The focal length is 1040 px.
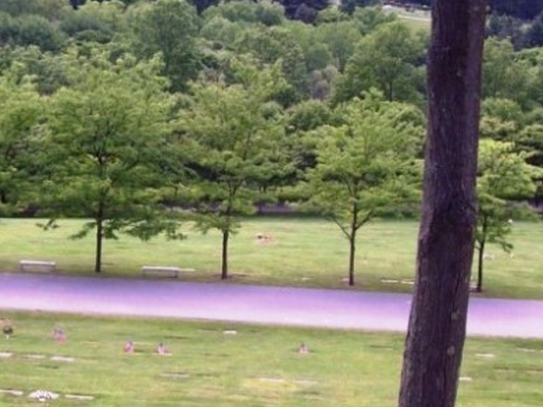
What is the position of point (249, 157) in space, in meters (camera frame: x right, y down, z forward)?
(-0.73, -1.47, 33.39)

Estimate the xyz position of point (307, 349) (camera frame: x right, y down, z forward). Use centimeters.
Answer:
(77, 322, 2327)

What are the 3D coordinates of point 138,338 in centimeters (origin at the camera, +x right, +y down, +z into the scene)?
(-303, 306, 2347)

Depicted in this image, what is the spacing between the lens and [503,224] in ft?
106

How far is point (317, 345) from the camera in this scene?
23817 mm

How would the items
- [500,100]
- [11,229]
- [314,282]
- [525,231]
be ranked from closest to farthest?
[314,282] → [11,229] → [525,231] → [500,100]

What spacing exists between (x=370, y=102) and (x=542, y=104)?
143ft

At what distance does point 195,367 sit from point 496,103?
45.6 meters

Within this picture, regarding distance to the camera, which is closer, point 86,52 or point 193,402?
point 193,402

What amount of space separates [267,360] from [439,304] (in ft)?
45.0

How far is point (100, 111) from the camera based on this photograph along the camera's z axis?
32.1 m

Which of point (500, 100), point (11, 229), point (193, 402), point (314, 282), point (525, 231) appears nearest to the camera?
point (193, 402)

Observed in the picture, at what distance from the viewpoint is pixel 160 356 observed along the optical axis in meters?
21.7

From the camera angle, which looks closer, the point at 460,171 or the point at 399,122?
the point at 460,171

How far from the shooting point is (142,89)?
33672 millimetres

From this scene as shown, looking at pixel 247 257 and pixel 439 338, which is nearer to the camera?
pixel 439 338

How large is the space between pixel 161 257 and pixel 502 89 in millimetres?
41933

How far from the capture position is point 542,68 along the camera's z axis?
81.1m

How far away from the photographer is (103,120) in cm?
3222

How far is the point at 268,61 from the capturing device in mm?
75780

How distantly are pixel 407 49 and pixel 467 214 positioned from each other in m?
63.8

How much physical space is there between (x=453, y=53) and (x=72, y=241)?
31915 mm

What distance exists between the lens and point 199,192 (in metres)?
32.9
